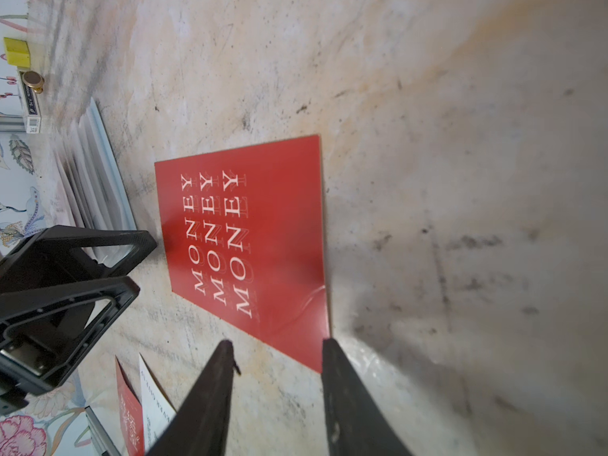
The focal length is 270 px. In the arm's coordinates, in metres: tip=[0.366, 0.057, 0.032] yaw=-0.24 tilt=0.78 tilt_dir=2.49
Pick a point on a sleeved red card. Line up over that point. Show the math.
Sleeved red card: at (239, 199)
Where the gripper would land: (315, 328)
Offset right in the image ≈ -0.048 m
Offset up in the image ≈ 0.047 m
Image right, in the arm's axes = (cos(yaw), sin(yaw)) = (cos(-0.24), sin(-0.24)) = (0.971, -0.238)
Image up, in the arm's axes = (-sin(yaw), cos(yaw)) = (0.238, 0.971)
Move = offset right × image right + offset up × image up = -0.048 × (0.971, -0.238) + 0.047 × (0.238, 0.971) = (-0.035, 0.057) m
New position = tip + move = (0.366, 0.057) + (-0.035, 0.057) = (0.331, 0.114) m
Distance to move = √((-0.035)² + 0.057²) = 0.067 m
Lined up before moving (within 0.02 m)? 0.067 ≥ 0.02, so no
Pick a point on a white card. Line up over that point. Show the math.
White card: at (159, 413)
Where the gripper would land: (315, 328)
Offset right in the image ≈ -0.180 m
Offset up in the image ≈ -0.169 m
Image right, in the arm's axes = (cos(yaw), sin(yaw)) = (cos(-0.24), sin(-0.24)) = (0.971, -0.238)
Image up, in the arm's axes = (-sin(yaw), cos(yaw)) = (0.238, 0.971)
Move = offset right × image right + offset up × image up = -0.180 × (0.971, -0.238) + (-0.169) × (0.238, 0.971) = (-0.215, -0.121) m
New position = tip + move = (0.366, 0.057) + (-0.215, -0.121) = (0.151, -0.064) m
Distance to move = √((-0.215)² + (-0.121)²) = 0.247 m
Lined up before moving (within 0.02 m)? 0.247 ≥ 0.02, so no
